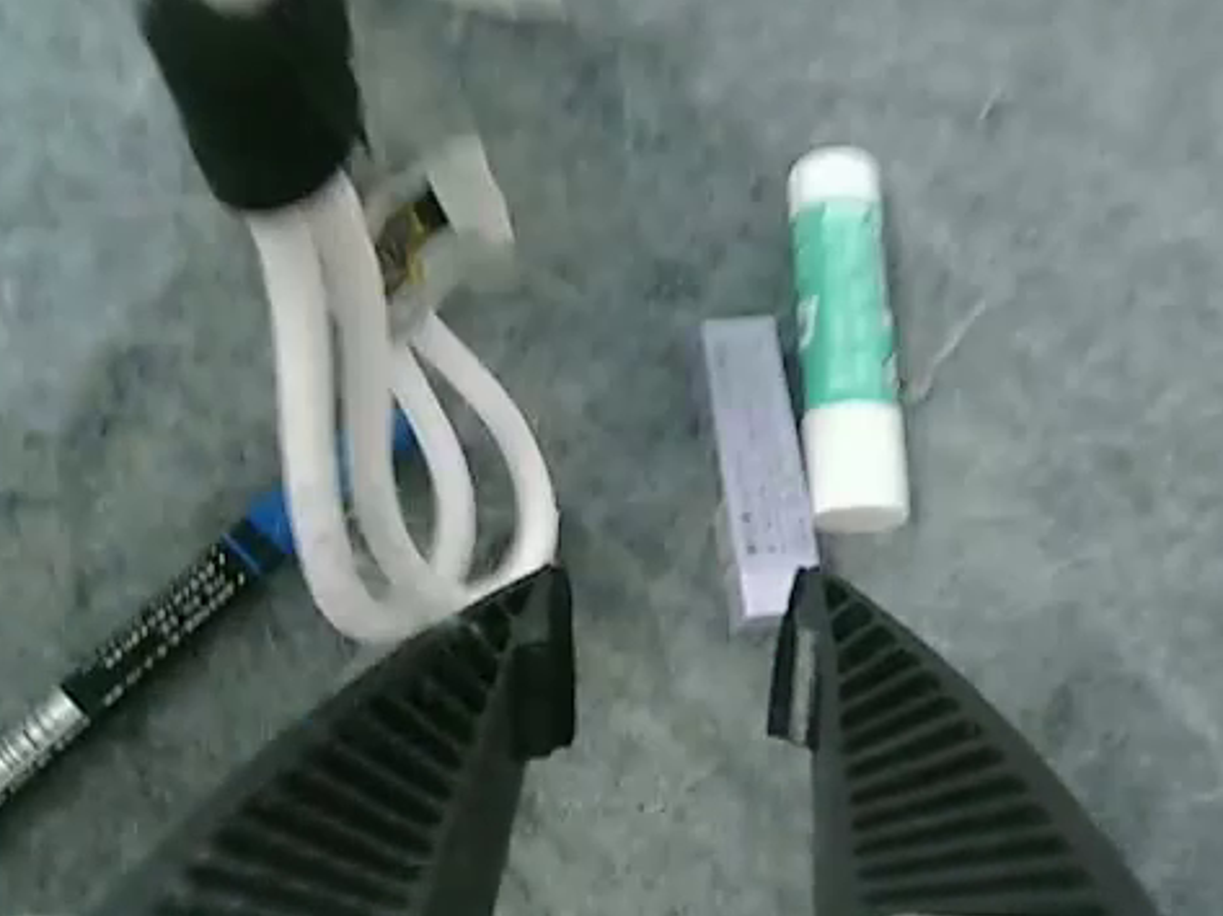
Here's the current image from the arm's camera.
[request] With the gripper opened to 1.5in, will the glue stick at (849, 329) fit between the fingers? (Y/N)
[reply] Y
